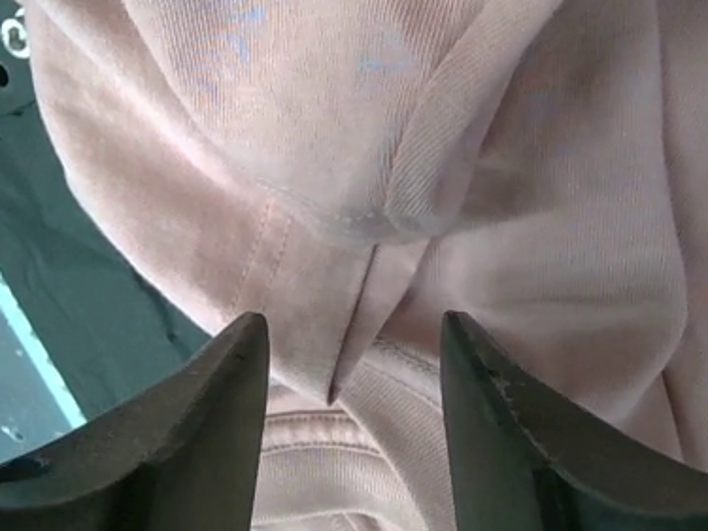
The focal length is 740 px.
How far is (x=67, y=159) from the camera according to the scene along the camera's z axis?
0.544ft

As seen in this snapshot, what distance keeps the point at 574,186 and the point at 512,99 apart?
20 millimetres

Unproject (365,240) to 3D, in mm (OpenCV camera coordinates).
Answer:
(2, -5, 140)

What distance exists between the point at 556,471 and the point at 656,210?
78mm

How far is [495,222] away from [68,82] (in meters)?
0.095

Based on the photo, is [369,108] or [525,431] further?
[369,108]

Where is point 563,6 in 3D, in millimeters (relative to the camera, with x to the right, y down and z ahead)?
(37, -46, 128)

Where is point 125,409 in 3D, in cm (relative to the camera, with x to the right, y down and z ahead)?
(-2.9, 1.8, 9.7)

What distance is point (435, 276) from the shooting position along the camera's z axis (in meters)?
0.158

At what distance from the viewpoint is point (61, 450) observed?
3.28 inches

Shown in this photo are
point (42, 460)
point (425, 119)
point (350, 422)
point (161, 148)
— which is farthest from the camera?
point (350, 422)

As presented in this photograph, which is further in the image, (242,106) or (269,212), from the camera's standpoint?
(269,212)

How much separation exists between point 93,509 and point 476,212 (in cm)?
10.4

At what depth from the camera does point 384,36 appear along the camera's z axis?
4.21 inches

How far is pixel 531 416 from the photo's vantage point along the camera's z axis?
0.306 feet

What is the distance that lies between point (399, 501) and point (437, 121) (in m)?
0.120

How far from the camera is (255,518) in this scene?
0.659 feet

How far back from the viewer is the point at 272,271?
0.162 m

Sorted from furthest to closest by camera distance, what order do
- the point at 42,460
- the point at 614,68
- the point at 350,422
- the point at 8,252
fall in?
the point at 8,252, the point at 350,422, the point at 614,68, the point at 42,460

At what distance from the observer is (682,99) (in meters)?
0.135

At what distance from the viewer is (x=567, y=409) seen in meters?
0.096

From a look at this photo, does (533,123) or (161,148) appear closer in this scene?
(533,123)

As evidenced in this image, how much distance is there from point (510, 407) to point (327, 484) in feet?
0.375
